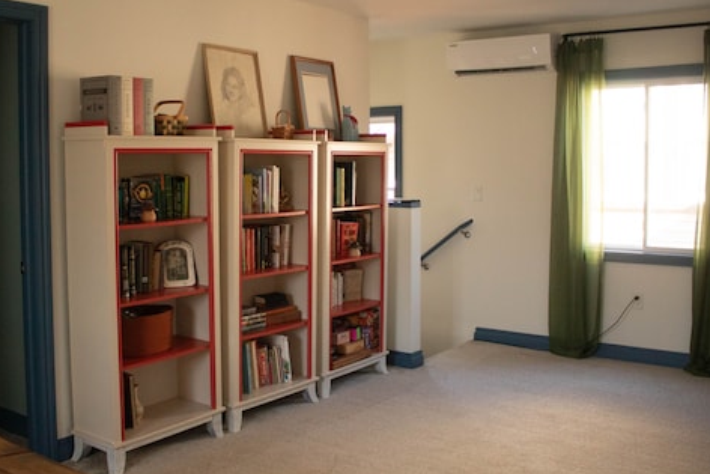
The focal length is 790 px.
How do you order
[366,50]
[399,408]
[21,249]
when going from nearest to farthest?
[21,249], [399,408], [366,50]

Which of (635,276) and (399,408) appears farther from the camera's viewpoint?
(635,276)

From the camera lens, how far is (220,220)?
3960mm

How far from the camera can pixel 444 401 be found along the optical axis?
15.2 feet

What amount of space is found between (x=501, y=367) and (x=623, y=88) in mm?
2125

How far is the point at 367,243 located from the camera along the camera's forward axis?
5.14 m

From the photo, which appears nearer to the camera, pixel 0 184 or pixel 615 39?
pixel 0 184

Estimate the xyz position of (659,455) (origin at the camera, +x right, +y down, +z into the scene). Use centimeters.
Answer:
(143, 102, 385)

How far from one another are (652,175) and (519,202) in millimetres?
934

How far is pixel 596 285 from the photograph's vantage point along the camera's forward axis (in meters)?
5.68

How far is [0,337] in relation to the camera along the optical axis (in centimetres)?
402

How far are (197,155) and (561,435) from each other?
2.30m

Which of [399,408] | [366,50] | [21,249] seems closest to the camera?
[21,249]

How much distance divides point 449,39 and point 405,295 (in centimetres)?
218

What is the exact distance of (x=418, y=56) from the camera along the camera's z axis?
637cm

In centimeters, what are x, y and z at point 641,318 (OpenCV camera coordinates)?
(199, 56, 565)

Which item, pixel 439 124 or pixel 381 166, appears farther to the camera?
pixel 439 124

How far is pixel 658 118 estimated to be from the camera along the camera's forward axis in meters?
5.53

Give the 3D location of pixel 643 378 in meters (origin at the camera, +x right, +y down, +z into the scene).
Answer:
(1.84, 0.90, 5.22)

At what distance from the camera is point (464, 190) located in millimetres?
6248

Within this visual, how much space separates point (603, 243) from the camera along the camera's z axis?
5696 millimetres

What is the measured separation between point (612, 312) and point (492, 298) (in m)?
0.90

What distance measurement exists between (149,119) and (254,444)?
165 centimetres
